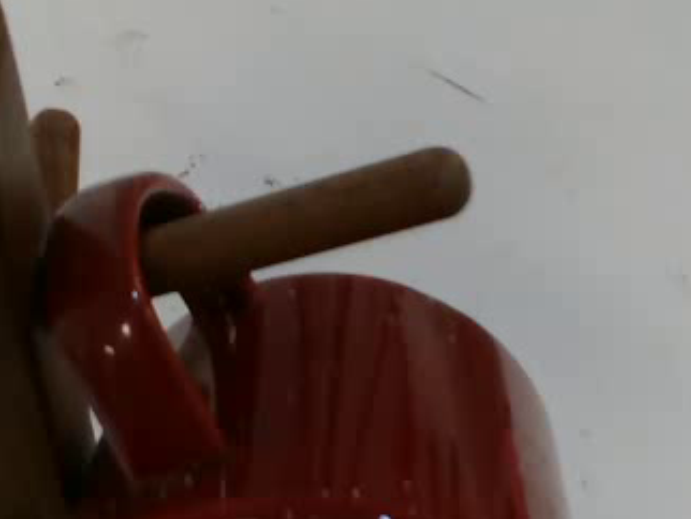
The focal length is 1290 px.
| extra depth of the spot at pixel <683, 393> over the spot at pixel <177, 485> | 12.8 inches. |
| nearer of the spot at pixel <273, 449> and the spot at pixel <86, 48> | The spot at pixel <273, 449>. |
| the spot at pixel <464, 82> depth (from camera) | 22.7 inches. |
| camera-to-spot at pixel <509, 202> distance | 21.3 inches. |
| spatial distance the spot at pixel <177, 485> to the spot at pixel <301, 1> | 17.6 inches. |
